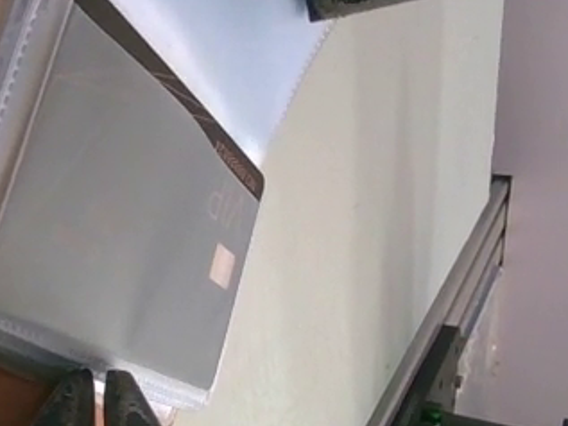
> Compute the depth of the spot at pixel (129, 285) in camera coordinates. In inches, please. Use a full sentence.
Seen from the camera, the spot at pixel (129, 285) lies at a depth of 5.6 inches.
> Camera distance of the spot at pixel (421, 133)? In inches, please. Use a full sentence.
From the lens, the spot at pixel (421, 133) is about 15.8 inches away.
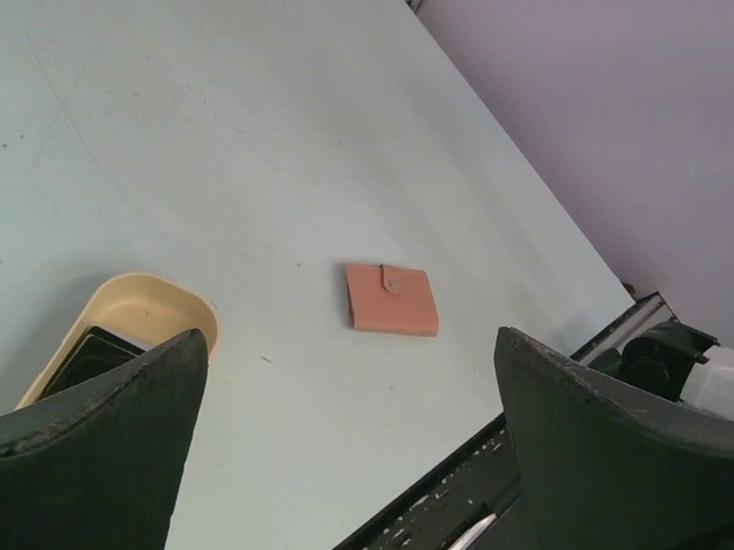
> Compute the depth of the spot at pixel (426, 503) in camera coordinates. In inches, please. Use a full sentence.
Seen from the camera, the spot at pixel (426, 503) lies at a depth of 18.2 inches.
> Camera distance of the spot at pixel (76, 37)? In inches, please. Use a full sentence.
From the lens, the spot at pixel (76, 37) is about 21.1 inches away.
